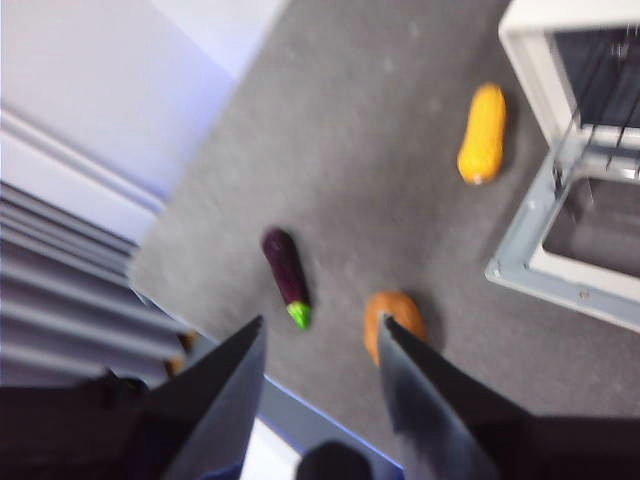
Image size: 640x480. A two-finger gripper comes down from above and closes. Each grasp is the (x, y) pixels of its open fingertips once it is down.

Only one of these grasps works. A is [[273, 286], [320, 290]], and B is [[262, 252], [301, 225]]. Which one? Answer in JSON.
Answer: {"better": "A", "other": "off_balance"}

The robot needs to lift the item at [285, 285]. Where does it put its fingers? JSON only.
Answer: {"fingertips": [[271, 287], [314, 258]]}

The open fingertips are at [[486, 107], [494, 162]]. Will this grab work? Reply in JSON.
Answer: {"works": false, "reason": "too_narrow"}

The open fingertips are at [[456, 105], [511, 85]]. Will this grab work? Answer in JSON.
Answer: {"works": false, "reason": "slips"}

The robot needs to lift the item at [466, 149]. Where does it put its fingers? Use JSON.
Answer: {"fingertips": [[462, 143], [516, 134]]}

